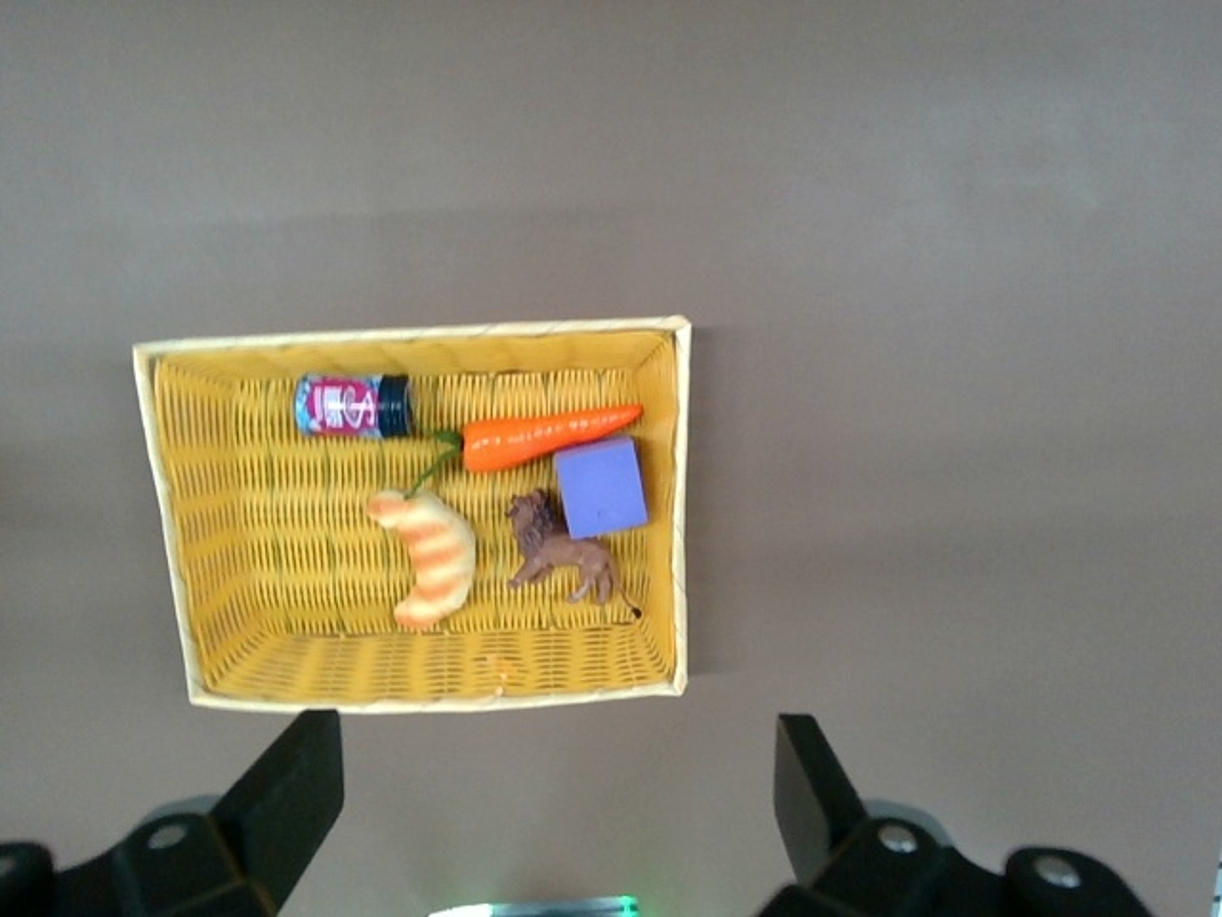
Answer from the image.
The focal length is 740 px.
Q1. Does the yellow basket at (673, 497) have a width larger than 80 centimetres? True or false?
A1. false

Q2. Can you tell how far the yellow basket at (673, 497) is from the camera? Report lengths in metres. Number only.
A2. 0.540

